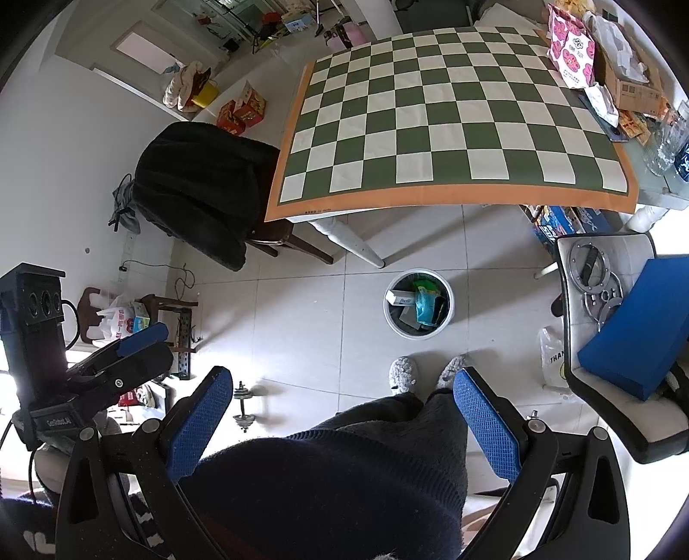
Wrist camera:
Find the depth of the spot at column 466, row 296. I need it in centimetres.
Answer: 105 centimeters
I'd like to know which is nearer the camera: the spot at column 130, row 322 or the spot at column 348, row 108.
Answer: the spot at column 348, row 108
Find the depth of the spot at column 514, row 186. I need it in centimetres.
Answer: 38 centimeters
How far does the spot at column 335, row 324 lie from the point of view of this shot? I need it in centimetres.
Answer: 130 centimeters
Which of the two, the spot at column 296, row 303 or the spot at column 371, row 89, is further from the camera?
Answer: the spot at column 296, row 303
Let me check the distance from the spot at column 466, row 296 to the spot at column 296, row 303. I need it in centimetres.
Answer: 87 centimeters
